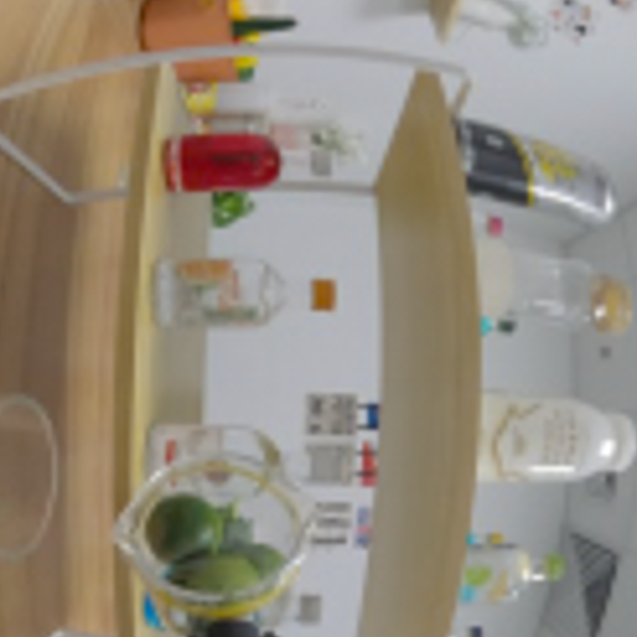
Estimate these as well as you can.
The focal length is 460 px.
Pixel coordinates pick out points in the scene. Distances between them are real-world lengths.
distance from pixel column 33, row 59 to pixel column 375, row 603 is roughly 58.6 cm
From the viewpoint, the two-tier shelf at column 416, row 308 is farther than pixel column 152, row 624 by approximately 10.5 cm.
The picture puts pixel column 297, row 401 at a depth of 202.2 cm.
The depth of pixel column 334, row 126 is 148.7 cm.
From the viewpoint of this photo, pixel column 375, row 603 is 31.7 cm away.
From the viewpoint of this photo, pixel column 33, row 59 is 32.0 cm away.
Measured from the camera, pixel column 561, row 634 is 171.1 cm away.
Pixel column 546, row 157 sits 26.2 cm from the camera.
